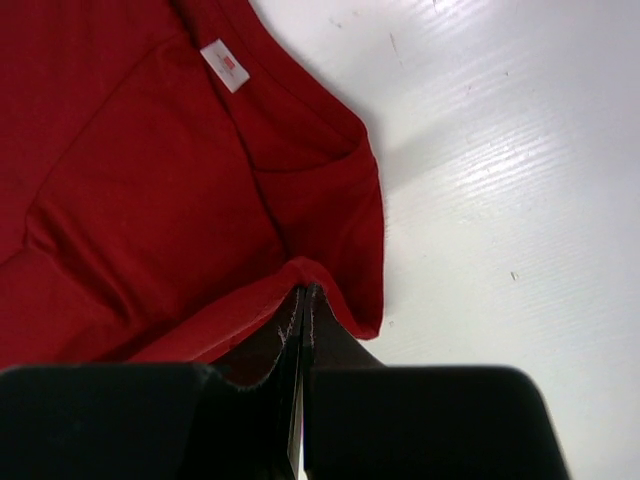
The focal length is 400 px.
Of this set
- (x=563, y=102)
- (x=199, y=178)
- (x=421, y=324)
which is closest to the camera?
(x=563, y=102)

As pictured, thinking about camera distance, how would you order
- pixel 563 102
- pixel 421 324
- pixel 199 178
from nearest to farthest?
pixel 563 102, pixel 199 178, pixel 421 324

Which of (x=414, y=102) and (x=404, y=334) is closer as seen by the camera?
(x=414, y=102)

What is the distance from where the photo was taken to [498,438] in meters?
0.03

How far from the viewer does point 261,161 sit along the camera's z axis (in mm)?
245

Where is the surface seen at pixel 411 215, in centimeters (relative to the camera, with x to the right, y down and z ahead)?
(5.8, -1.8, 25.8)

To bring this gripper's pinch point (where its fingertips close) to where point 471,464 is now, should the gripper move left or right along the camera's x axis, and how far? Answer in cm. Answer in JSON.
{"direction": "right", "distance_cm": 1.6}

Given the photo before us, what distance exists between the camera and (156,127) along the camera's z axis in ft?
0.79

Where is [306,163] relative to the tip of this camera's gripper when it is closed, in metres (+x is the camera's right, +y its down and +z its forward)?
(-0.004, -0.067, 0.092)

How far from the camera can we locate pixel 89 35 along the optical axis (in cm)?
22.1

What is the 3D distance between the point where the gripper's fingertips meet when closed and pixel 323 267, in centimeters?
11.2

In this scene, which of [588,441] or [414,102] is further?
[588,441]

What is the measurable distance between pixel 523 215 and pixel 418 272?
0.251ft

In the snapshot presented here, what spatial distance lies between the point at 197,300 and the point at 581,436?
1.089 feet

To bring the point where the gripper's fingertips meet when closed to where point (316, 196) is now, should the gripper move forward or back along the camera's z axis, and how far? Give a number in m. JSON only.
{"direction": "forward", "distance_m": 0.098}

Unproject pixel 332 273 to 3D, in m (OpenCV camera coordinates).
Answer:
(0.007, 0.021, 0.266)

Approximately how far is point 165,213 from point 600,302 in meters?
0.30

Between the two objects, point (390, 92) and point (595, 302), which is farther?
point (595, 302)

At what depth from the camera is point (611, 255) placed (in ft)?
0.83

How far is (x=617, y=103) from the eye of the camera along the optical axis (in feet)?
0.69

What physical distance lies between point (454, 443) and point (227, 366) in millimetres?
55

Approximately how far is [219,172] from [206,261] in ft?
0.22

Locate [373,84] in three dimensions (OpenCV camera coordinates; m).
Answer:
(0.029, -0.091, 0.226)

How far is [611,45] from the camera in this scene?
20.1 cm

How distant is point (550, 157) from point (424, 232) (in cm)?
8.5

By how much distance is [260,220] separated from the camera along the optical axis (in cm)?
25.9

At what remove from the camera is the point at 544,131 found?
22.4cm
